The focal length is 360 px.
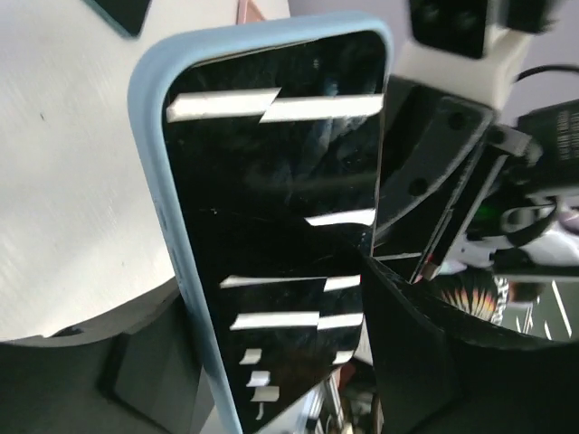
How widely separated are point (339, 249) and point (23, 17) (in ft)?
0.912

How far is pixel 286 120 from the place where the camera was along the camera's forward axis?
0.310ft

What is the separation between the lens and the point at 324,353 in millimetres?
157

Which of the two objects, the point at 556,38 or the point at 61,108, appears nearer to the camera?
the point at 61,108

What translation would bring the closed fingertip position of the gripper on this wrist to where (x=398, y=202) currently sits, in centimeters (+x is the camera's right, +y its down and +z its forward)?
(5.1, -2.6, 1.4)

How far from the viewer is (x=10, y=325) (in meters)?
0.242

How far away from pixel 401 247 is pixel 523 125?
0.113m

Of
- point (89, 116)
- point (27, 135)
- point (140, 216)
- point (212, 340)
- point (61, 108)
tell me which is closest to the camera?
point (212, 340)

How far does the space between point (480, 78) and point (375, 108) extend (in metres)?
0.090

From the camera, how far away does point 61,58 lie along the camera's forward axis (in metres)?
0.268

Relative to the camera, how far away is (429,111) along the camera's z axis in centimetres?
16.9

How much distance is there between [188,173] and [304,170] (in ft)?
0.117

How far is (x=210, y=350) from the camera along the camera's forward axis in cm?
11.9

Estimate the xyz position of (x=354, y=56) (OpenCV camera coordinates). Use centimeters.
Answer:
(1.7, -4.5, 9.6)

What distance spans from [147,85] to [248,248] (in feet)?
0.176

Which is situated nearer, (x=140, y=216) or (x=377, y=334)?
(x=377, y=334)

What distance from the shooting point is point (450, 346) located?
0.214 feet

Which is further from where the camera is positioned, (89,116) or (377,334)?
(89,116)

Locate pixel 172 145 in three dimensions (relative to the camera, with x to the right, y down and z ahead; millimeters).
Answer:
(-27, -17, 79)

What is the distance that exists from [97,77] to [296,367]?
289mm

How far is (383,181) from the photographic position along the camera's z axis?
0.173 m

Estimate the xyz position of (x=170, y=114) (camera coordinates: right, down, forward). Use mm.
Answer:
(-26, -23, 75)

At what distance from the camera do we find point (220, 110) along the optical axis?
8.2cm

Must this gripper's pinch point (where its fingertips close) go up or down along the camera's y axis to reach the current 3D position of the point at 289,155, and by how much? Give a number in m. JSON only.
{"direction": "up", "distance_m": 0.036}

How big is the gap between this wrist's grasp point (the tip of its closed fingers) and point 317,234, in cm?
3.2

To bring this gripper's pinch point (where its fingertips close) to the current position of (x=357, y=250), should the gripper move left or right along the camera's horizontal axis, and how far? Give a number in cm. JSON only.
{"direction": "right", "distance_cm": 2.7}

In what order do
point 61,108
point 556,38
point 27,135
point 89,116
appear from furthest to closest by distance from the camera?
point 556,38 → point 89,116 → point 61,108 → point 27,135
